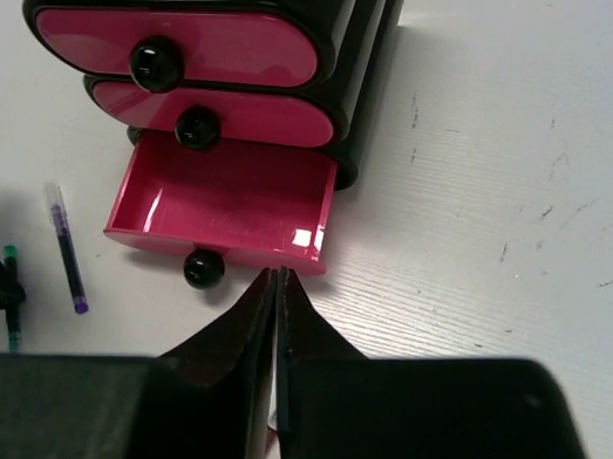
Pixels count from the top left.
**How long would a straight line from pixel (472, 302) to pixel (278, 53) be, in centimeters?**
Around 20.7 cm.

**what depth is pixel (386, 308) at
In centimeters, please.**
Its depth is about 32.6 cm.

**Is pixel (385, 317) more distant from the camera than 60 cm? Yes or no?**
No

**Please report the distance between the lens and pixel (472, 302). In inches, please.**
About 12.4 in from the camera.

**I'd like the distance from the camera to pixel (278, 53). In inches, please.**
9.4 in, roughly.

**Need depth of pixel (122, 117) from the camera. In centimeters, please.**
Looks like 34.6 cm.

